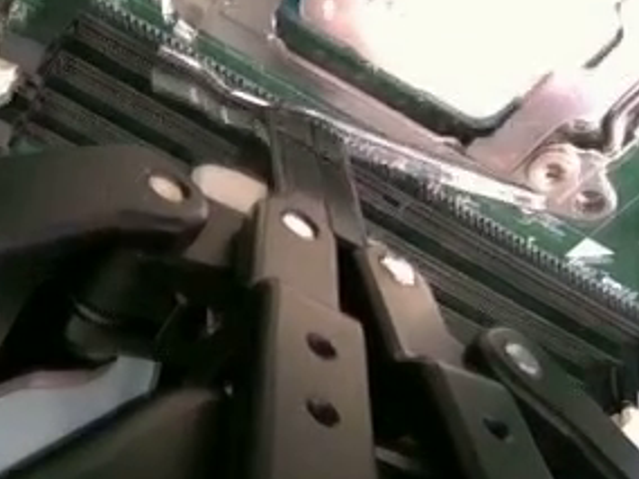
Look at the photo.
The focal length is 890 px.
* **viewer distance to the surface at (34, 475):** 0.07 m.
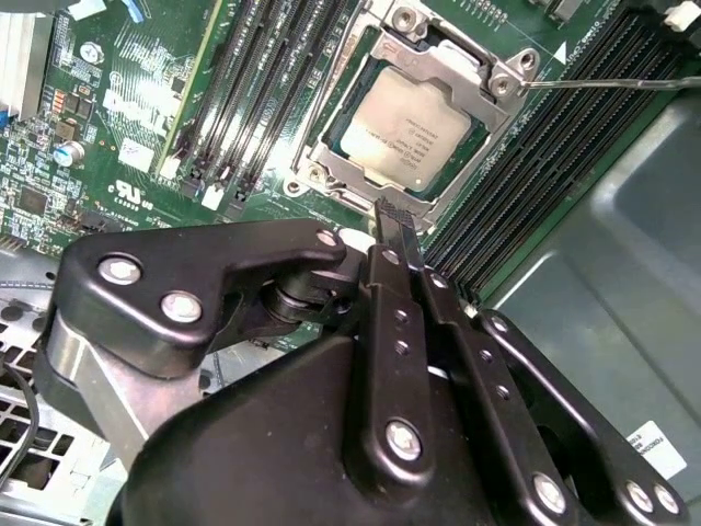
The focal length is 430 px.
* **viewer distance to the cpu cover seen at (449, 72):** 0.16 m.
